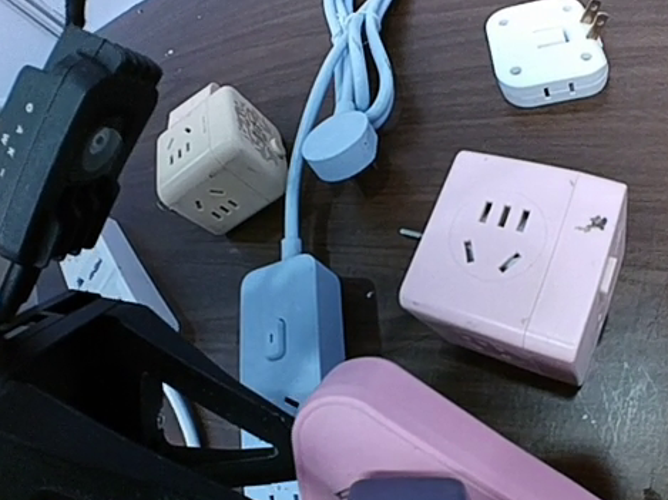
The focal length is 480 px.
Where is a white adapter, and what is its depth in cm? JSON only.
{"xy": [221, 153], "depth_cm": 22.4}
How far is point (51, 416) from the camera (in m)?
0.082
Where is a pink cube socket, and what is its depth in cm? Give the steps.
Position in the image: (512, 274)
Edge pixels: (428, 226), (613, 289)
Apparent size = √((613 − 428)² + (289 − 226)²) = 195 px
True size ≈ 6.1 cm
Depth = focal length × true size / apparent size = 480 × 6.1 / 195 = 15.0 cm
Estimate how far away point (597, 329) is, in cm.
15.7
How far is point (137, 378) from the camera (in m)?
0.135
